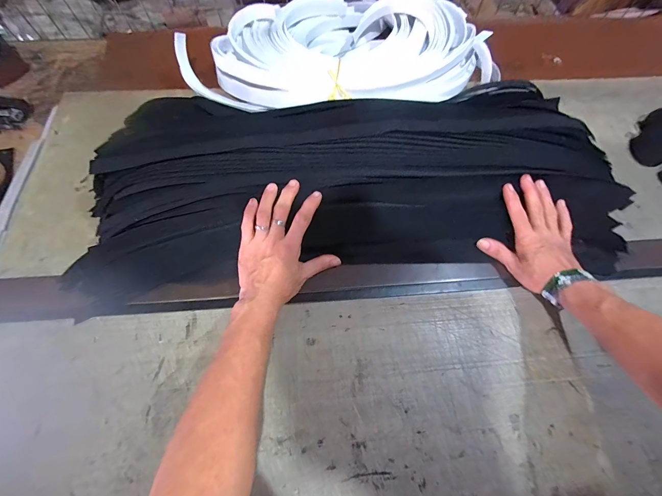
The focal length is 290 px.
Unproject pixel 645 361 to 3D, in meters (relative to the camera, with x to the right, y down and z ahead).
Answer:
(0.309, 0.112, 0.282)

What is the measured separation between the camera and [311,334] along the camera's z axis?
397mm

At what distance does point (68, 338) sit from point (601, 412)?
70.5 centimetres

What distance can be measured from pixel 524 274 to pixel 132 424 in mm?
552

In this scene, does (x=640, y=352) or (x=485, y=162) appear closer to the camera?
(x=640, y=352)

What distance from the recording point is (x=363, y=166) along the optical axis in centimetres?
42.7

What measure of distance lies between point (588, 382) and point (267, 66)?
68.8cm

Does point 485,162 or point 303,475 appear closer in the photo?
point 303,475

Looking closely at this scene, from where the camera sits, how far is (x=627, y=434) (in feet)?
1.190

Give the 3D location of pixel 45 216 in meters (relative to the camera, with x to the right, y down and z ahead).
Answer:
(-0.450, -0.050, 0.453)

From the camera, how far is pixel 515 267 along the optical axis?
42.2 centimetres

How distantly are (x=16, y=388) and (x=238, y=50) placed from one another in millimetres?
598

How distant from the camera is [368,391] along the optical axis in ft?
1.224

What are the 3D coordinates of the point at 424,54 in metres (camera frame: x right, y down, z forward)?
(0.189, -0.390, 0.580)

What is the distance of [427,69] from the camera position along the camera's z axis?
592mm

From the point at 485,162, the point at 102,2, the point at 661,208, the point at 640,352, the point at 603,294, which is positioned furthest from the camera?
the point at 102,2

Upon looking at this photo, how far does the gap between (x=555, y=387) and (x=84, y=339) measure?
24.81 inches

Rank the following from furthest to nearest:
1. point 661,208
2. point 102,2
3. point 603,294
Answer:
point 102,2
point 661,208
point 603,294

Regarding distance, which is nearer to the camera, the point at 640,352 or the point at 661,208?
the point at 640,352

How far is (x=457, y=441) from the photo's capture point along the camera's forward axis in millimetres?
353

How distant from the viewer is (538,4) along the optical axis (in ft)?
3.177

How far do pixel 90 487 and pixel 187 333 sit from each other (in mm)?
183

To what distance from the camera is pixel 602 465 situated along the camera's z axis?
0.348 m
